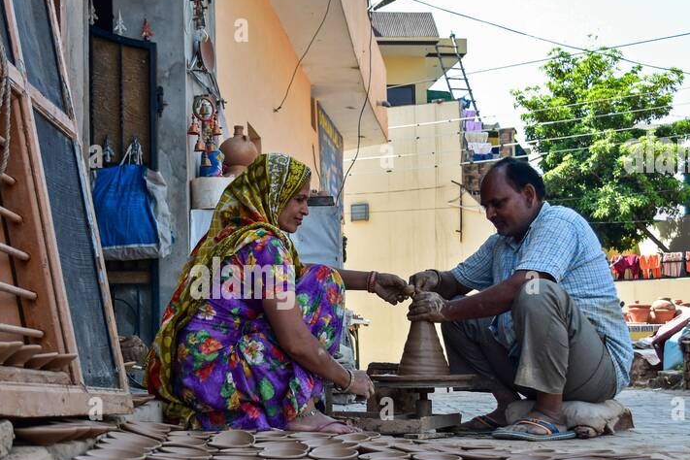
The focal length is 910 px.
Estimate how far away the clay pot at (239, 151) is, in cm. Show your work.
Edges: (235, 125), (235, 176)
Actual size ≈ 30.2 cm
Size in the image = 176 − 125 = 51 px
Depth = focal length × actual size ÷ size in the image = 910 × 30.2 ÷ 51 = 538.9 cm
